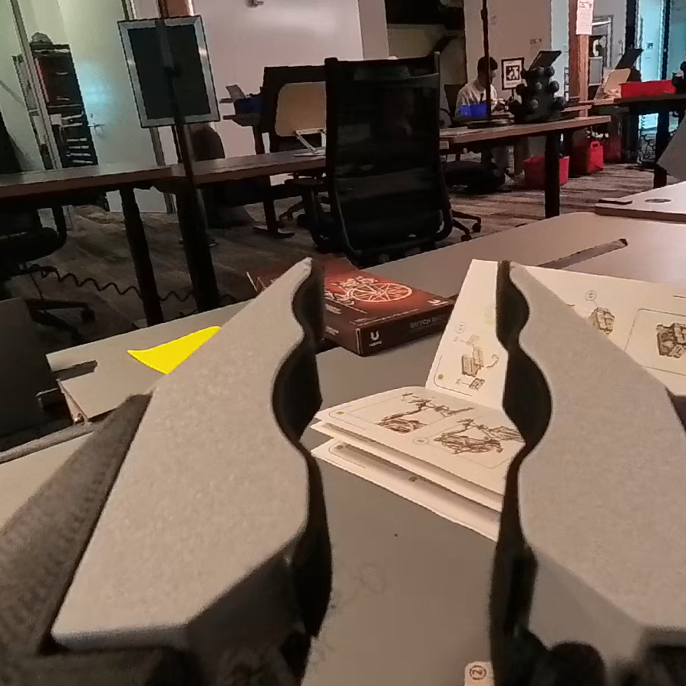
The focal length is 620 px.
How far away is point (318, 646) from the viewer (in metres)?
0.207

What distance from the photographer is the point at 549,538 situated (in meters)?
0.070

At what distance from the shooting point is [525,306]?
0.113 meters

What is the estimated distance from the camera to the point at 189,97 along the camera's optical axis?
2008 millimetres

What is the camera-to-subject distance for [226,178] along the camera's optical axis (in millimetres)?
2224

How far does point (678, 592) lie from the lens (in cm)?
6.3

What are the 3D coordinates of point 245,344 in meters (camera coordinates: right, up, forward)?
(-0.015, 0.000, 0.107)

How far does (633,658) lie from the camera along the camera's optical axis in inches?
2.39

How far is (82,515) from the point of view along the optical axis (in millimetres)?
80

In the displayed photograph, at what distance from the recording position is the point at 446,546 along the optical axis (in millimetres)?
241
